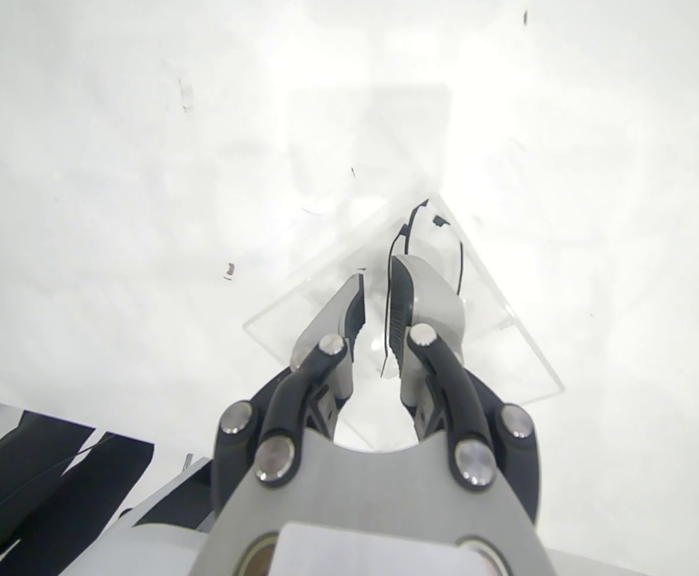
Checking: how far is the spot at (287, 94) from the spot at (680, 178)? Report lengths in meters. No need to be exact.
0.16 m.
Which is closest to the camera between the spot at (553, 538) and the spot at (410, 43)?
The spot at (410, 43).
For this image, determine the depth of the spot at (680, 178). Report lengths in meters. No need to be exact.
0.08 m.
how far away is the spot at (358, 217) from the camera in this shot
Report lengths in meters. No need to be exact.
0.12 m.
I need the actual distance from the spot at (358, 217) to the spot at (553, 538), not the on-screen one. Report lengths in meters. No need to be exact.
0.30 m.
